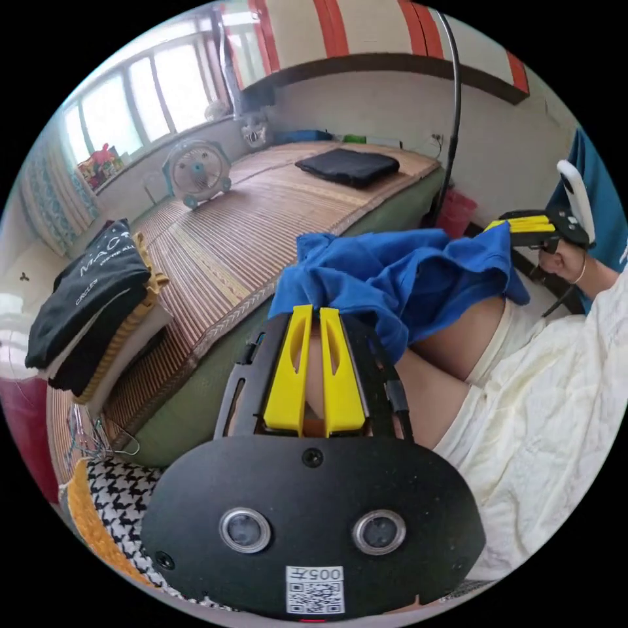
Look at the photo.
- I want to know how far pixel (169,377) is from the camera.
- 344 millimeters
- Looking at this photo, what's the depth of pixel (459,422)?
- 193 millimeters
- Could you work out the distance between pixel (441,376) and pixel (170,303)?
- 671 millimeters
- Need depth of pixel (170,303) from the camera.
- 434 millimeters
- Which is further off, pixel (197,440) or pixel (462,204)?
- pixel (462,204)
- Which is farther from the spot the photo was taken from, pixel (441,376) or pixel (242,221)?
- pixel (242,221)
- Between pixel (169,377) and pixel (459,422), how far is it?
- 579 millimeters
